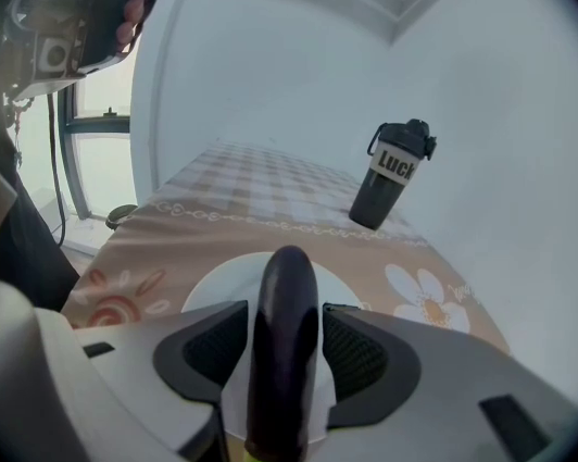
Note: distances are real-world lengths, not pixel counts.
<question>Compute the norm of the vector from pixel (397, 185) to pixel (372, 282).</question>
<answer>17.4 centimetres</answer>
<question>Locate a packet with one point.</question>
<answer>not in this picture</answer>
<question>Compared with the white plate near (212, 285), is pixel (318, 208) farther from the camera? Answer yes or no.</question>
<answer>yes</answer>
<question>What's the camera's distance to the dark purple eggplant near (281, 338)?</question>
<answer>8.7 centimetres</answer>
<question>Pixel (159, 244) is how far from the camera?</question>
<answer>14.8 centimetres</answer>
